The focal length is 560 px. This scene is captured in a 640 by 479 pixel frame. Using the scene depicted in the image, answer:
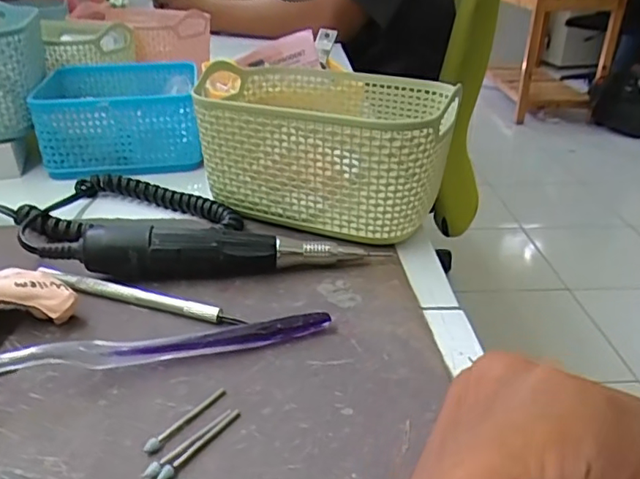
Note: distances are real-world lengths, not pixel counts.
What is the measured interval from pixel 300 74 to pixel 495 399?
1.084 ft

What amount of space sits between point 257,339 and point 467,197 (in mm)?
1083

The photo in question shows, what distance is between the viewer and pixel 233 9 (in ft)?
3.477

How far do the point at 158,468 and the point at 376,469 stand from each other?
8.0 cm

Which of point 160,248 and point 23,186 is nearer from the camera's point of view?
point 160,248

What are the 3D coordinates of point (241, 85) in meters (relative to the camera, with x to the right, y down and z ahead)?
(-0.059, -0.116, 0.423)

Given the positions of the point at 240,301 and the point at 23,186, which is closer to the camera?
the point at 240,301

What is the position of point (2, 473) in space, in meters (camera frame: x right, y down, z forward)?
(-0.116, 0.086, 0.203)

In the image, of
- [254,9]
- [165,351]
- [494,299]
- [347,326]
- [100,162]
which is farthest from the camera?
[494,299]

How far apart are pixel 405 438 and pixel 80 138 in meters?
0.342

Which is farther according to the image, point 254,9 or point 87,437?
point 254,9

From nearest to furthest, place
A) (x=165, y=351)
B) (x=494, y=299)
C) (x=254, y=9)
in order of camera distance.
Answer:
(x=165, y=351)
(x=254, y=9)
(x=494, y=299)

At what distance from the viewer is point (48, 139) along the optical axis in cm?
42.9

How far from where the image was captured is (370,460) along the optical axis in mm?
211

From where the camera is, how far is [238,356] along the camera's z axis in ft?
0.854

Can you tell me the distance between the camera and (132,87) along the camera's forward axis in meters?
0.540

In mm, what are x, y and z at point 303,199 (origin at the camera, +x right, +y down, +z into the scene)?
(-10, -25, 349)

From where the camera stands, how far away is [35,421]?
0.225m

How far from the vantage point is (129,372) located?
0.250 meters

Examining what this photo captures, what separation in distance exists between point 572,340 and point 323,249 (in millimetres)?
1765

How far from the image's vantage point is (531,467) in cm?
13.2

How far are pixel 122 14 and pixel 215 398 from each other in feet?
2.061

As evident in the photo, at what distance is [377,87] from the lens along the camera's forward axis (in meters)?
0.410
